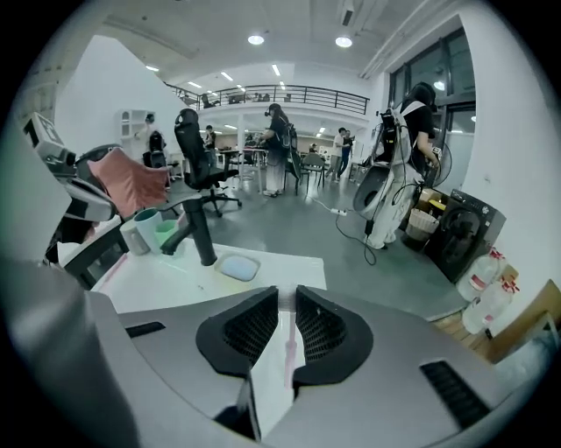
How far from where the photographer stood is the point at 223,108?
4.275m

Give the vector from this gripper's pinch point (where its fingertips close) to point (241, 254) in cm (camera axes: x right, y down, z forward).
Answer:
(-11.3, 3.0, 22.8)

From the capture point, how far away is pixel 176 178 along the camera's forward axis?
119.31 inches

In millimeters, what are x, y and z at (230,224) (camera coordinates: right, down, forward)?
(-601, 16, 1336)

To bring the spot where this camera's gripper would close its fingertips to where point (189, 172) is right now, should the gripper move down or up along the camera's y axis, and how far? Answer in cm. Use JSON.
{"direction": "up", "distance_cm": 57.5}

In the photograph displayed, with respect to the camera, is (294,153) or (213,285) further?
(294,153)

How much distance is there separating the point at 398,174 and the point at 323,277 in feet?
3.611

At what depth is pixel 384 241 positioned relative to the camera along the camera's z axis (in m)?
1.257

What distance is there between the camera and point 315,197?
2.351 m

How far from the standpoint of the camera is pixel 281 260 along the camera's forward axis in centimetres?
33.8

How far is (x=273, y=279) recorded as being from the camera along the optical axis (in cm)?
28.8

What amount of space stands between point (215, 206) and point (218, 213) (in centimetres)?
10.5

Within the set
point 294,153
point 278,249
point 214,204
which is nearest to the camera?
point 278,249

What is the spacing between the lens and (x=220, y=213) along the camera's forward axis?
4.651 ft

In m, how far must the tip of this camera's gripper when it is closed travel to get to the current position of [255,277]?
0.203

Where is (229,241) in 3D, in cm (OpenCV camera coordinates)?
(-50.7, 16.1, 110.5)

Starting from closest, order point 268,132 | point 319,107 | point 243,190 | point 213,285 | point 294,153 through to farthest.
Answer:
point 213,285
point 268,132
point 294,153
point 243,190
point 319,107

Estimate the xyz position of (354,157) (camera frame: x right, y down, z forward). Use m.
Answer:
(2.788, -2.685, 4.785)

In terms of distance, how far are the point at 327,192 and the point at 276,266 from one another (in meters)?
2.656

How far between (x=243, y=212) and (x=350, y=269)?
1322mm

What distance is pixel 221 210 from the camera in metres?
1.583

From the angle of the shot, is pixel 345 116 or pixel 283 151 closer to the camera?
pixel 283 151

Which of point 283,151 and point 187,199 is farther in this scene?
point 283,151

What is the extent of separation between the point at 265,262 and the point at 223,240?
934 millimetres

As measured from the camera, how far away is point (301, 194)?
2.410 m

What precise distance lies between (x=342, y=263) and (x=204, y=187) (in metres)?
1.572

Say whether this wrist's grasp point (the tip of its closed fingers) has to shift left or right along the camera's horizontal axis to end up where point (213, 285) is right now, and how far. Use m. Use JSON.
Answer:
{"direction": "left", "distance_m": 0.162}
